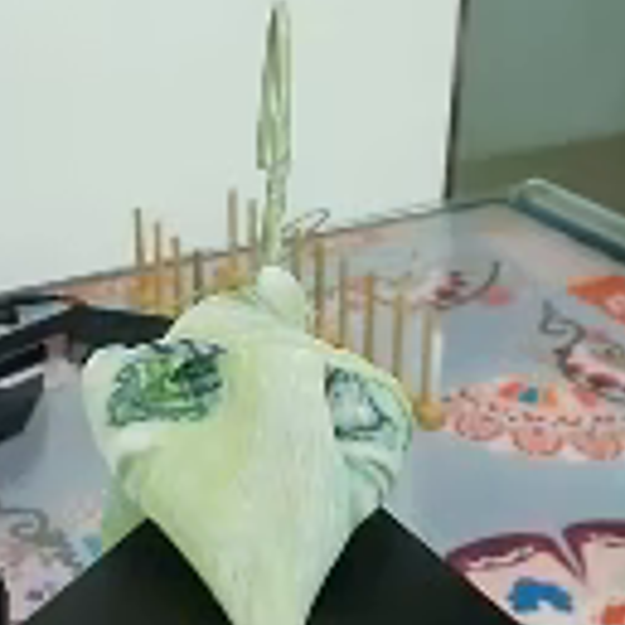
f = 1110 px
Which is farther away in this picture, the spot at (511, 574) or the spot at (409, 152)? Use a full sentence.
Between the spot at (511, 574) and the spot at (409, 152), the more distant from the lens is the spot at (409, 152).
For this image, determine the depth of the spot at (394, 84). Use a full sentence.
From the viewpoint of this photo, the spot at (394, 84) is 1428 millimeters away.
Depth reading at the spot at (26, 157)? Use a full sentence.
The spot at (26, 157) appears at a camera distance of 1180 millimeters.
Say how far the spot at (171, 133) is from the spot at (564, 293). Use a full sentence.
The spot at (171, 133) and the spot at (564, 293) sit about 472 millimeters from each other.
